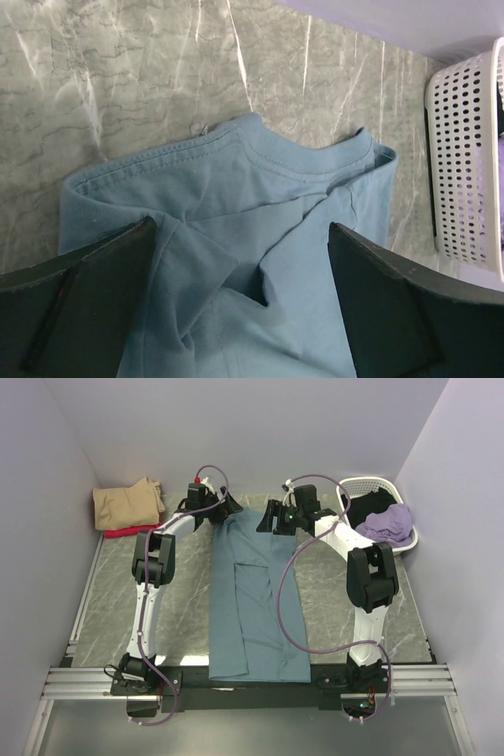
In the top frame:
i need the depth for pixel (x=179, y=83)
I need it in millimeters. 166
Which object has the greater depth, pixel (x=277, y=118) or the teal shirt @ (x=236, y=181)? pixel (x=277, y=118)
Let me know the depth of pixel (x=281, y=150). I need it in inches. 8.6
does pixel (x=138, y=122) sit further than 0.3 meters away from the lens No.
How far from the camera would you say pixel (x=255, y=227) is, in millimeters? 202
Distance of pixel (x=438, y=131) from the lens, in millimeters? 441
